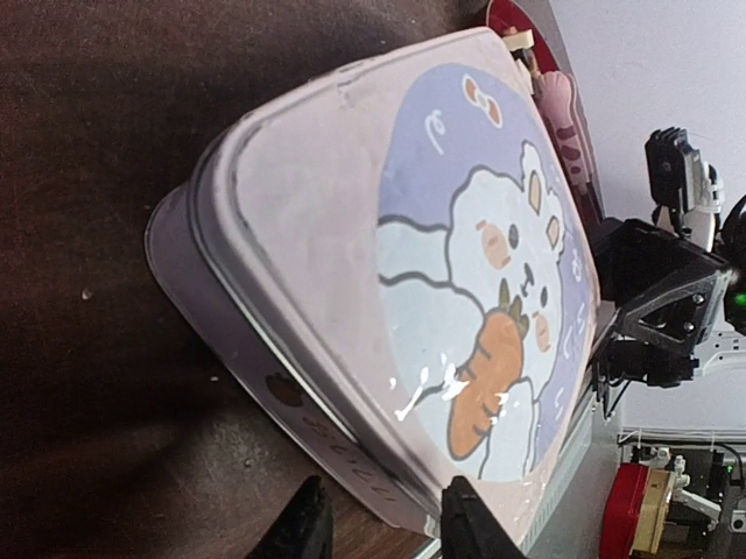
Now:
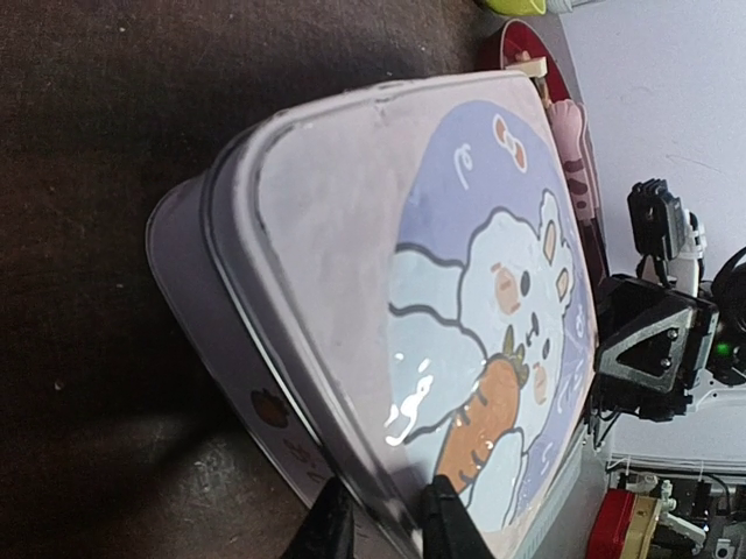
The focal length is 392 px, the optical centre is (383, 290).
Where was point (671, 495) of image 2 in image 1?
[685, 471]
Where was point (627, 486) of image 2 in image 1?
[640, 461]
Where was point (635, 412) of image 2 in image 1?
[643, 379]
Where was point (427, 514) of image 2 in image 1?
on the gripper
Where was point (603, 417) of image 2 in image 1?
[611, 384]
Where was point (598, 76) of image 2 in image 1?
[589, 54]
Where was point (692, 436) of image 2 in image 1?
[702, 405]
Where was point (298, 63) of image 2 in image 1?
[300, 30]
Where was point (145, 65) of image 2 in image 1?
[167, 28]
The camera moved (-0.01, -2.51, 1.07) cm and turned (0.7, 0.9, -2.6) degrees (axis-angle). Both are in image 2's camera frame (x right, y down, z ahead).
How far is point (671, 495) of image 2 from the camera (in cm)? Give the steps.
In image 1: (685, 471)
Lens distortion: too large to triangulate
Estimated depth ≈ 93.6 cm
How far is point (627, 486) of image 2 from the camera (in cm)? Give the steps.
In image 1: (640, 461)
Lens distortion: too large to triangulate
Estimated depth ≈ 100.4 cm
